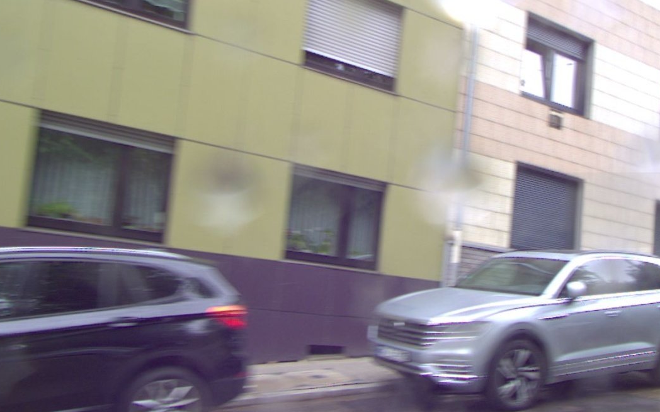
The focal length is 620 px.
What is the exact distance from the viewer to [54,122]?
7757 mm

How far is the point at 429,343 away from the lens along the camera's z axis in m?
6.42

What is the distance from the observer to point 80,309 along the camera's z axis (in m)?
4.91

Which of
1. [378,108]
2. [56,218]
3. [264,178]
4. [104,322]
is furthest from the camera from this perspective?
[378,108]

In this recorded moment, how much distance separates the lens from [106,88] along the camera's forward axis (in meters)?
7.95

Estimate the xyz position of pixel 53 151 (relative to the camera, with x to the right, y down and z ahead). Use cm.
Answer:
(-351, -65, 806)

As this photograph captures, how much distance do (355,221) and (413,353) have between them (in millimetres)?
3835

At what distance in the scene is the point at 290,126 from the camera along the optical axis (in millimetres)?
9103

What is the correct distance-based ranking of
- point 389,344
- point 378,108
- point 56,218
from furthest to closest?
point 378,108, point 56,218, point 389,344

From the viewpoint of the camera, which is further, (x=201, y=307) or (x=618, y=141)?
(x=618, y=141)

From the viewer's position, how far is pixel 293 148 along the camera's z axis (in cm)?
910

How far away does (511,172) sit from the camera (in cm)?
1127

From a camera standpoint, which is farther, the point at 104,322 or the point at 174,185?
the point at 174,185

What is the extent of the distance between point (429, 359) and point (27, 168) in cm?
524

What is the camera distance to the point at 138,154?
8.54 meters

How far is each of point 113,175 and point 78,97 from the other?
992 millimetres

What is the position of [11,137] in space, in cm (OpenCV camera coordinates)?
(-368, -75, 738)

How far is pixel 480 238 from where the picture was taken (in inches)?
422

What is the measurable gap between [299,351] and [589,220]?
656cm

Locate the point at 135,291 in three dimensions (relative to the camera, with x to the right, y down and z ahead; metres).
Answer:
(-1.62, 0.68, 5.16)

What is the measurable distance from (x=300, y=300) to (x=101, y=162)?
324 centimetres

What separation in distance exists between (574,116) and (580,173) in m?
1.07

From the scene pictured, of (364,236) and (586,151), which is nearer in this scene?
(364,236)
